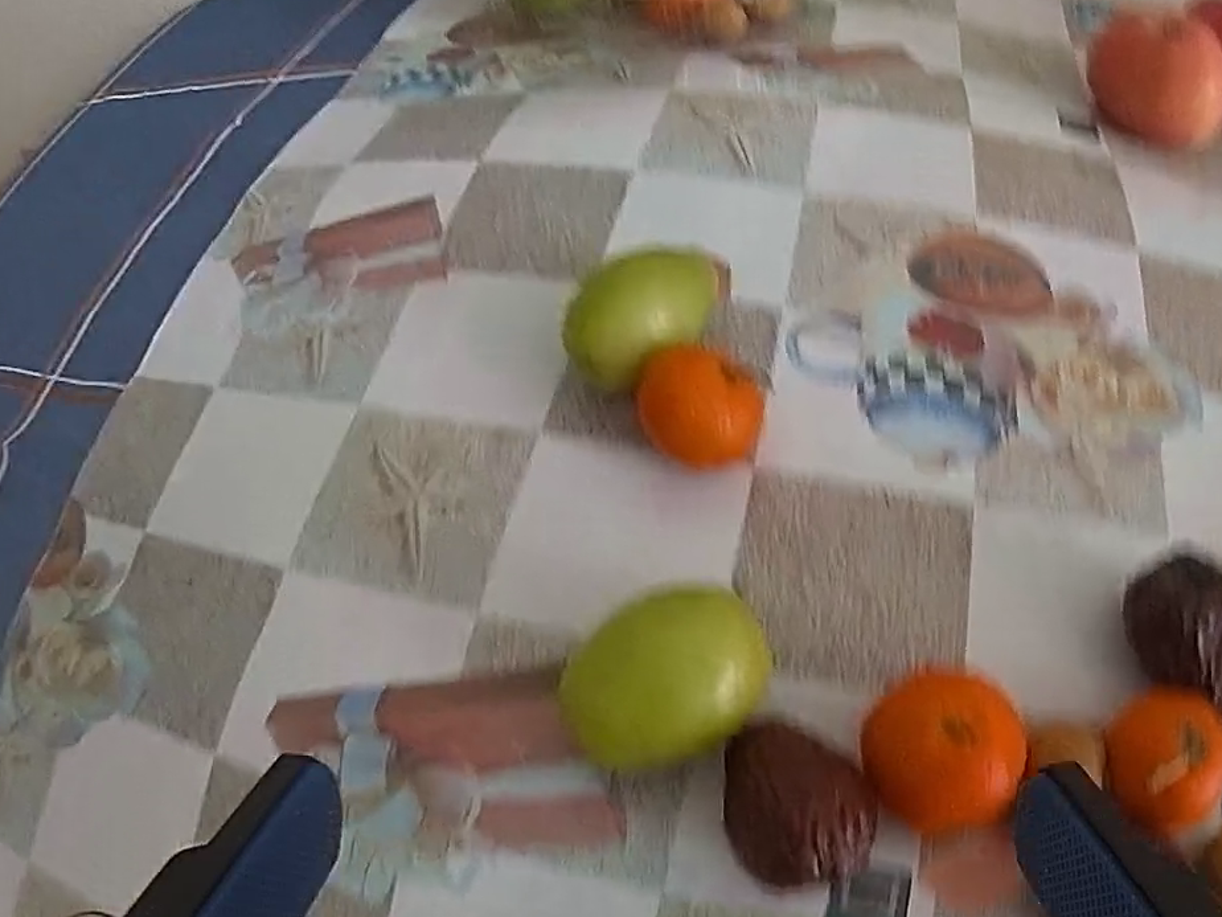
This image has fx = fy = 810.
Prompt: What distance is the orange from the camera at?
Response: About 6.4 inches.

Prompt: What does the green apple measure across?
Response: The green apple: about 1.9 inches.

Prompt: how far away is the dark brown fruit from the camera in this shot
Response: Close to 6.3 inches.

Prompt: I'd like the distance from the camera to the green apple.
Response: Depth: 6.8 inches.

